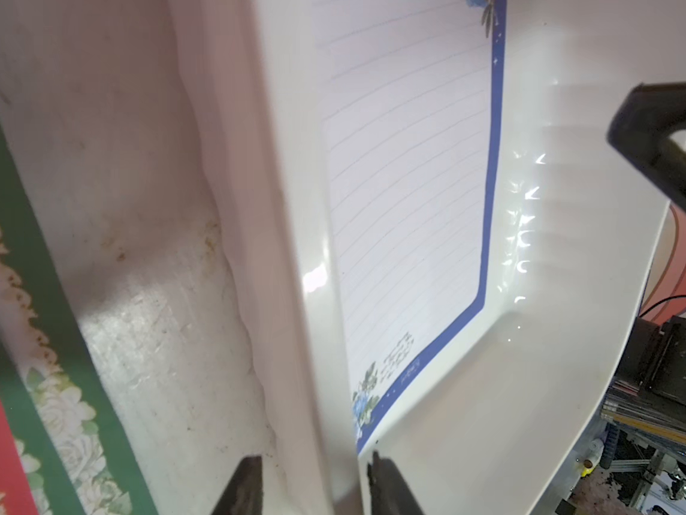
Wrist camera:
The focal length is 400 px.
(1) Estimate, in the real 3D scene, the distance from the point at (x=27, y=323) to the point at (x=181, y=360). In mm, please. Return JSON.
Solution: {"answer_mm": 47}
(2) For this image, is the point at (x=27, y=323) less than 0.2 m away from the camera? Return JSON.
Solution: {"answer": true}
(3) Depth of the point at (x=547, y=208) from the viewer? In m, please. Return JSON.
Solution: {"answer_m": 0.263}
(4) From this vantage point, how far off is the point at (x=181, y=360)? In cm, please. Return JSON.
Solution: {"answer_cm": 13.1}
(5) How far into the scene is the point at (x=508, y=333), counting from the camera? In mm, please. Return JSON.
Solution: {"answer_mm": 292}
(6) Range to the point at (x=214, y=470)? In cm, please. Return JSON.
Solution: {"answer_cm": 15.6}
